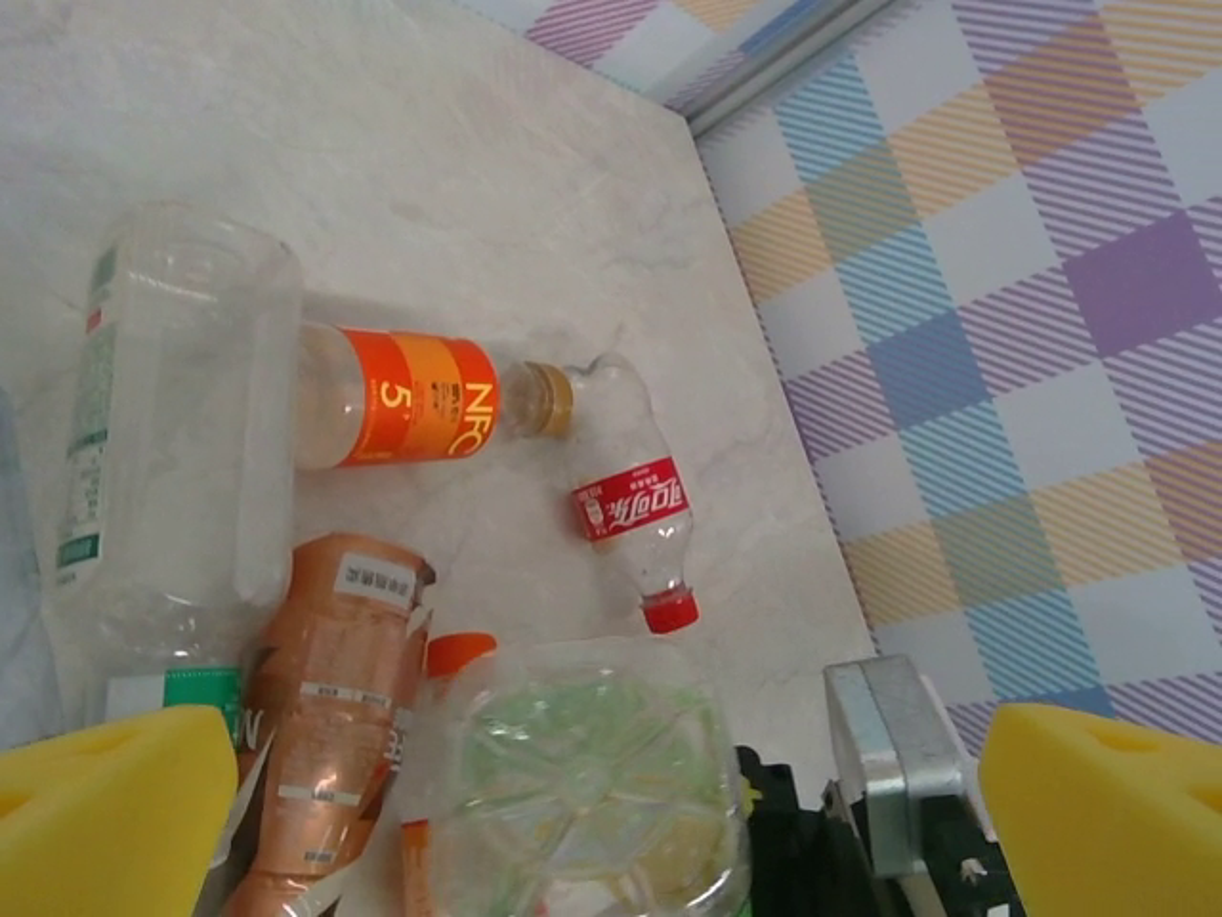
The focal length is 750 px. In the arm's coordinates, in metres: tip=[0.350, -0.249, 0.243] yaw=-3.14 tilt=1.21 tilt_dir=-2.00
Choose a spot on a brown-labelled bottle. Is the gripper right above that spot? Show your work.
Brown-labelled bottle: pixel (337, 709)
Where the gripper would land: (45, 852)
Offset right in the picture ≈ 0.053 m
Offset up in the picture ≈ 0.041 m
Picture right, in the arm's axes = (cos(yaw), sin(yaw)) = (cos(-3.14), sin(-3.14)) = (-1.000, -0.002)
Picture up, in the arm's axes = (-sin(yaw), cos(yaw)) = (0.002, -1.000)
Move = offset right × picture right + offset up × picture up = 0.053 × (-1.000, -0.002) + 0.041 × (0.002, -1.000) = (-0.053, -0.041) m
Target = tip + move = (0.350, -0.249) + (-0.053, -0.041) = (0.297, -0.290) m
Length of the move = √((-0.053)² + (-0.041)²) = 0.067 m
Lined up (within 0.02 m)? 0.067 ≥ 0.02, so no
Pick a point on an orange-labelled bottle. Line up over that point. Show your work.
Orange-labelled bottle: pixel (411, 398)
Where the gripper would land: (45, 852)
Offset right in the picture ≈ 0.057 m
Offset up in the picture ≈ 0.164 m
Picture right, in the arm's axes = (cos(yaw), sin(yaw)) = (cos(-3.14), sin(-3.14)) = (-1.000, -0.002)
Picture up, in the arm's axes = (-sin(yaw), cos(yaw)) = (0.002, -1.000)
Move = offset right × picture right + offset up × picture up = 0.057 × (-1.000, -0.002) + 0.164 × (0.002, -1.000) = (-0.057, -0.164) m
Target = tip + move = (0.350, -0.249) + (-0.057, -0.164) = (0.293, -0.413) m
Length of the move = √((-0.057)² + (-0.164)²) = 0.174 m
Already lined up (within 0.02 m)? 0.174 ≥ 0.02, so no
